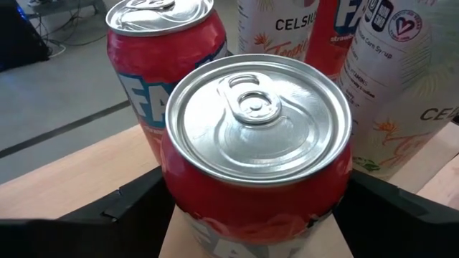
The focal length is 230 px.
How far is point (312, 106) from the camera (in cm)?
7.4
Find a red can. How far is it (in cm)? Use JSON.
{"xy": [254, 158], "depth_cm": 6.3}
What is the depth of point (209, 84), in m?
0.082
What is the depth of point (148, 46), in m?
0.106
